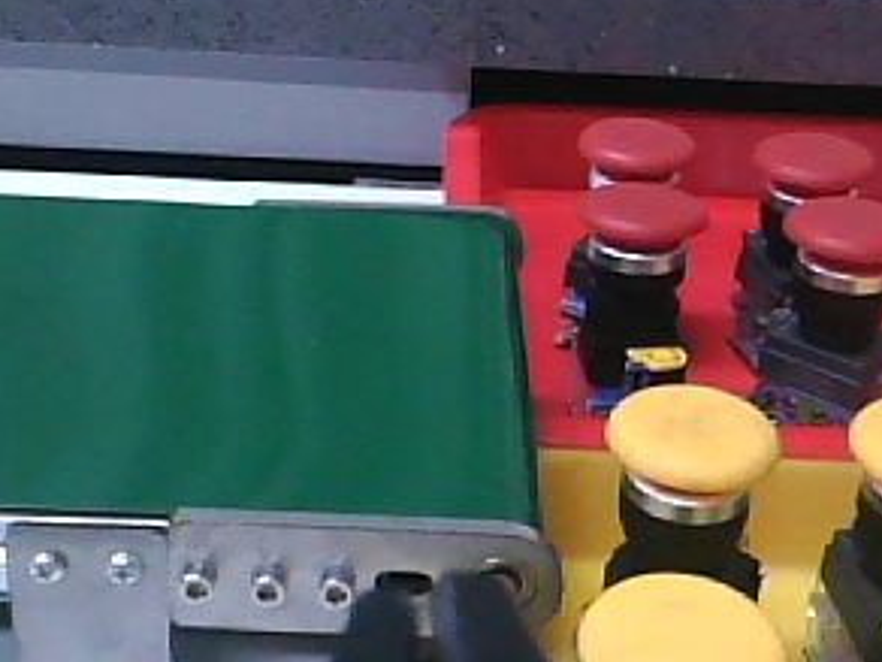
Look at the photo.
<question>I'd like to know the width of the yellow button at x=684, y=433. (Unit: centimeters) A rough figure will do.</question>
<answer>4</answer>
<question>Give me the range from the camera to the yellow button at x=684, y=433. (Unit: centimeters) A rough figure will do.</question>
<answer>33</answer>
